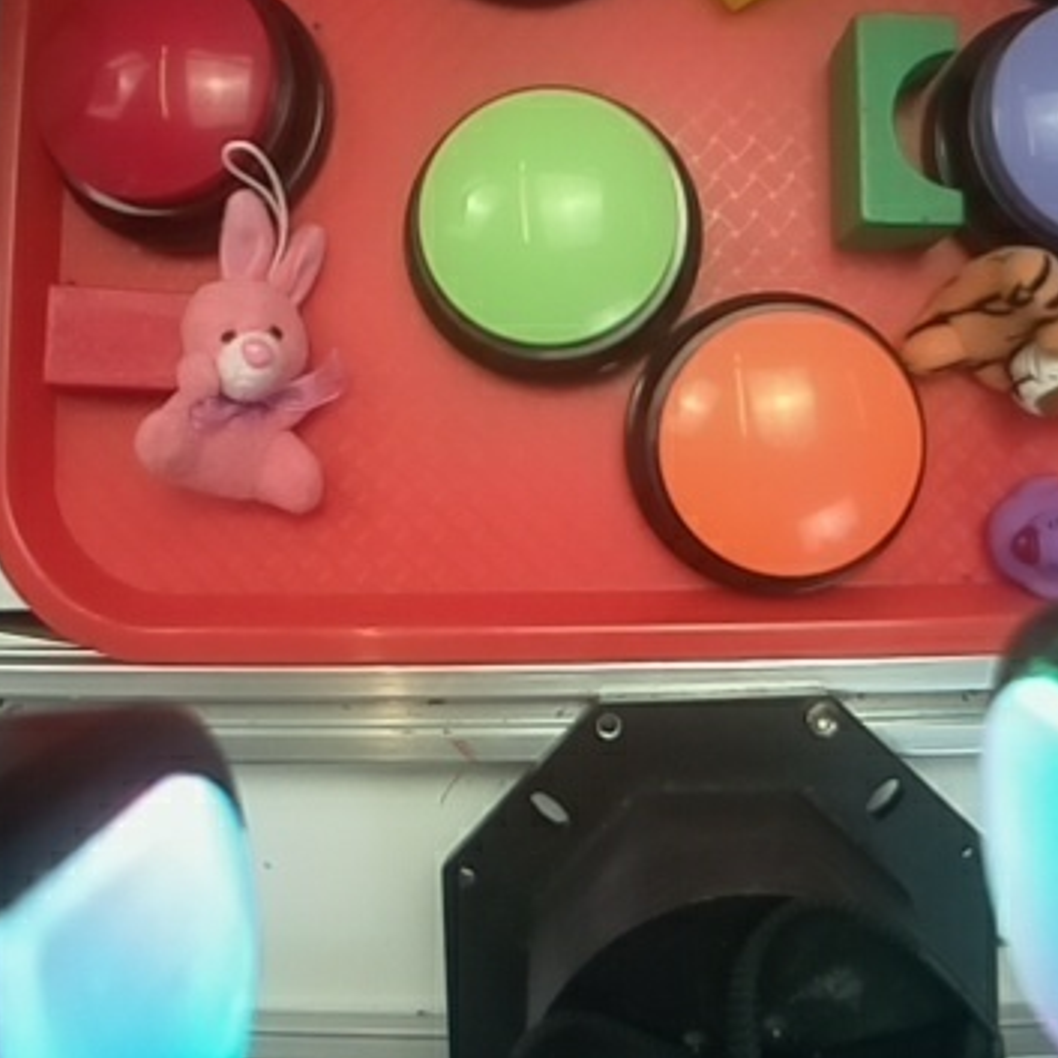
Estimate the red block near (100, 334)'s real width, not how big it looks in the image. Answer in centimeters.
I'd say 4.0cm.

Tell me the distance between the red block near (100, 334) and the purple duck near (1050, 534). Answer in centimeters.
I'd say 28.7cm.

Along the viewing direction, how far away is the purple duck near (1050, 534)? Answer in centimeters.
Roughly 28.6cm.

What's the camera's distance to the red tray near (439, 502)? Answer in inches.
Its depth is about 11.7in.

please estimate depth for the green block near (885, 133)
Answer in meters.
0.276m from the camera.

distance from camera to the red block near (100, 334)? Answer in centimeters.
That's 29.0cm.

